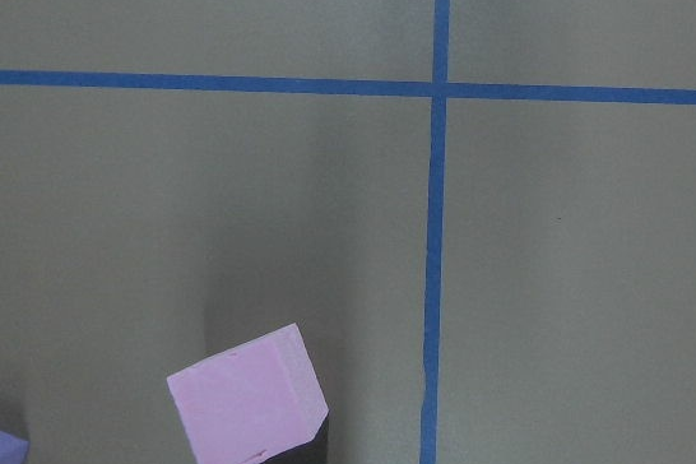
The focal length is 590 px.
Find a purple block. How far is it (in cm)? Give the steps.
Location: (250, 403)
Edges: (185, 430), (315, 377)
Size in pixels = sqrt((315 - 185)^2 + (430 - 377)^2) = 140 px
Real size ≈ 7.8 cm
Distance = focal length * real size / size in pixels = 590 * 7.8 / 140 = 32.9 cm
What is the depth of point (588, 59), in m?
0.395
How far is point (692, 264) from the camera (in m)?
0.382
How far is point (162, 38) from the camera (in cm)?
39.9
